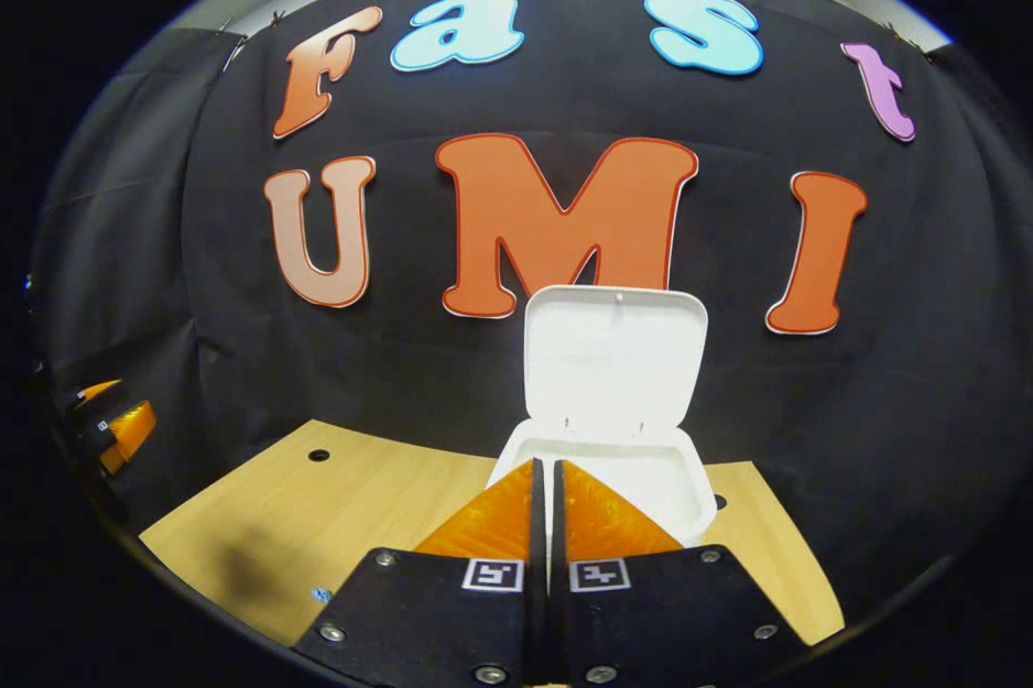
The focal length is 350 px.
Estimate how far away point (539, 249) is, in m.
0.465
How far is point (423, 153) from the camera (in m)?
0.437
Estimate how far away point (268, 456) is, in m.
0.550
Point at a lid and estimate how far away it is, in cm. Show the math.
Position in the image: (616, 337)
Opposite edges: (524, 356), (699, 364)
Apparent span = √((699 − 524)² + (364 − 356)²) = 175 px
Physical span ≈ 18.4 cm
Depth = focal length × physical span / apparent span = 350 × 18.4 / 175 = 36.8 cm
